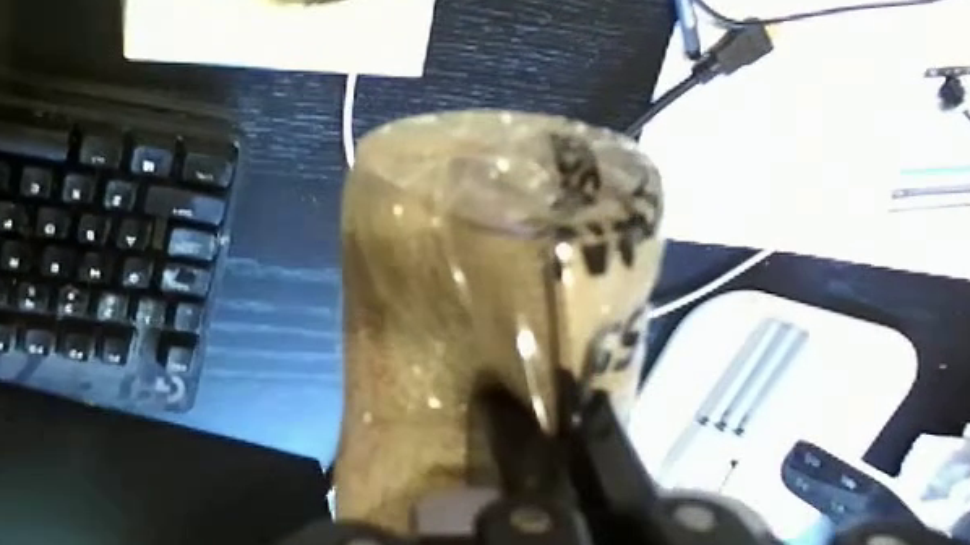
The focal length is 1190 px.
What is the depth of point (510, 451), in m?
0.149
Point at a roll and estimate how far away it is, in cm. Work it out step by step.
Location: (425, 292)
Edges: (342, 318), (642, 328)
Apparent size = √((642 - 342)² + (328 - 318)²) = 300 px
Actual size ≈ 4.3 cm
Depth = focal length × actual size / apparent size = 1190 × 4.3 / 300 = 17.1 cm
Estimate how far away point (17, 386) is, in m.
0.565
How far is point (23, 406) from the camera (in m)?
0.545
